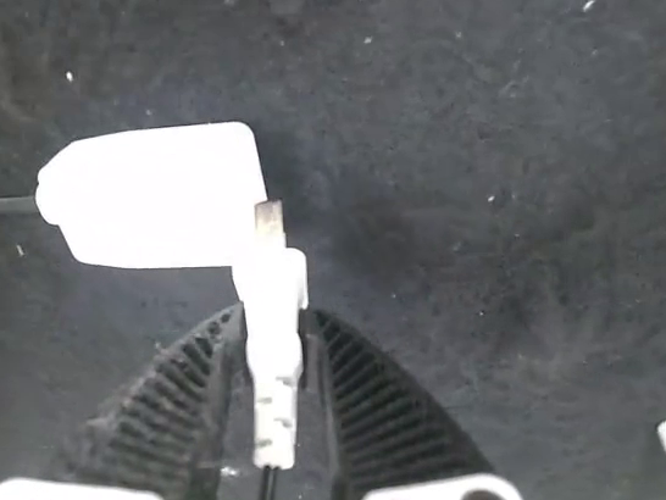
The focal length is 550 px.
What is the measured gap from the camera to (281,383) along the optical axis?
0.384ft

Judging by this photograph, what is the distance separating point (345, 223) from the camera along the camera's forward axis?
5.62 inches

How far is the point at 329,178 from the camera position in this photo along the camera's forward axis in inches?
5.32

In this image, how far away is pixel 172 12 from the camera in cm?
11.4

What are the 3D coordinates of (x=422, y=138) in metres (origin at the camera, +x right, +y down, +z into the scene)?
(0.020, -0.026, 0.128)

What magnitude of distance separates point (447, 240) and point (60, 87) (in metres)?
0.10

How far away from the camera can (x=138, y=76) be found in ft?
0.40

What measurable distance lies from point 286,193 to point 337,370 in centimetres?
5.1

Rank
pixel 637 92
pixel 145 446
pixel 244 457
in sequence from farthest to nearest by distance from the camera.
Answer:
1. pixel 244 457
2. pixel 637 92
3. pixel 145 446

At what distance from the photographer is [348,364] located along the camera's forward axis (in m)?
0.11

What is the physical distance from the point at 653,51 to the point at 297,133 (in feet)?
0.25

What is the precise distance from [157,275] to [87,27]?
6.8 cm

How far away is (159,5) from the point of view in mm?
113

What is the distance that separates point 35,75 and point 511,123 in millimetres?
108

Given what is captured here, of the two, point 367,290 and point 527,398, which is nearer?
point 367,290

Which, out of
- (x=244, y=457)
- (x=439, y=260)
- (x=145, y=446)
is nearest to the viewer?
(x=145, y=446)

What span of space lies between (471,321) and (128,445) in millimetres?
103

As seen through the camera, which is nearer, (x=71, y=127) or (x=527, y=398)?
(x=71, y=127)

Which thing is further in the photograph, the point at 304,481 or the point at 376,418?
the point at 304,481

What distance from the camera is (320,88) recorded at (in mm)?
122

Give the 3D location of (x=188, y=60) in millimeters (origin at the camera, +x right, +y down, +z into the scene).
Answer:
(-32, -41, 120)

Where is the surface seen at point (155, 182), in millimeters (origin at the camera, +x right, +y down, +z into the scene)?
(-41, -16, 125)

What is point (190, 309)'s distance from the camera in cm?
16.4
